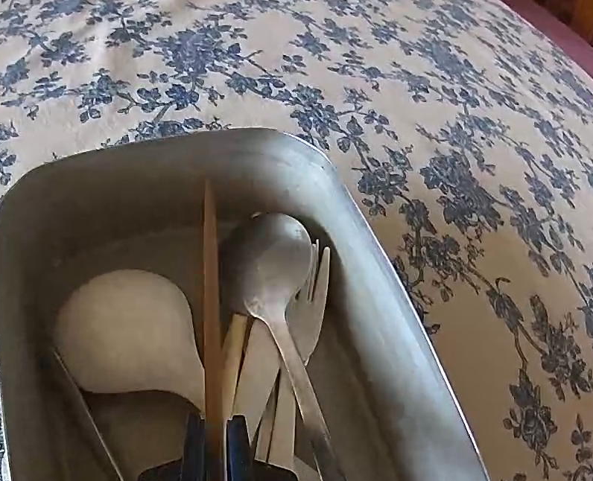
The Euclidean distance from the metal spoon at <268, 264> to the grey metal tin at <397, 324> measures 5.6 centimeters.
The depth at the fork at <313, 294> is 17.6 centimeters.
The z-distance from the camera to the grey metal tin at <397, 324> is 14.6 centimeters.
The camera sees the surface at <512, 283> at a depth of 23.3 centimeters.
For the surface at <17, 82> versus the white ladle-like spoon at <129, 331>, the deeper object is the surface at <17, 82>.
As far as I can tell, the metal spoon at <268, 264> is 17.5 centimeters from the camera.
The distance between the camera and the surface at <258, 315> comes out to 16.5 centimeters.
